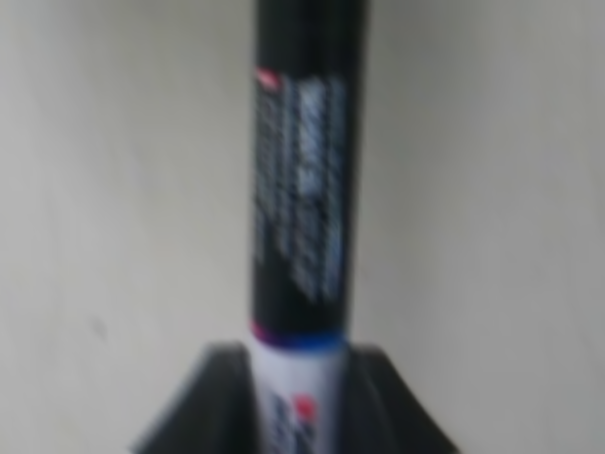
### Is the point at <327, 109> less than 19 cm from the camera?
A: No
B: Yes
B

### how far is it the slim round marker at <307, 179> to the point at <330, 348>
2.5 cm

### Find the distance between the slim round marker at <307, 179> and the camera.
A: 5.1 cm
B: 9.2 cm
B

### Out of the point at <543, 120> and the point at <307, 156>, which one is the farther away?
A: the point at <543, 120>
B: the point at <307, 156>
A

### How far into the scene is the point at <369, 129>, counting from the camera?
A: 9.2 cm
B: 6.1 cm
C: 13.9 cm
C

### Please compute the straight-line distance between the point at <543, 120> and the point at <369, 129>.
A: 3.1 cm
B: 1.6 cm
A

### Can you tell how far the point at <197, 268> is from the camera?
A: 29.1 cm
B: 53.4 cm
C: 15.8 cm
C

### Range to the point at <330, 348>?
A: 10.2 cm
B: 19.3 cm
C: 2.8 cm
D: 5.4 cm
A

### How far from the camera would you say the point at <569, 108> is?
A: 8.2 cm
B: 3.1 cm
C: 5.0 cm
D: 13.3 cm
D

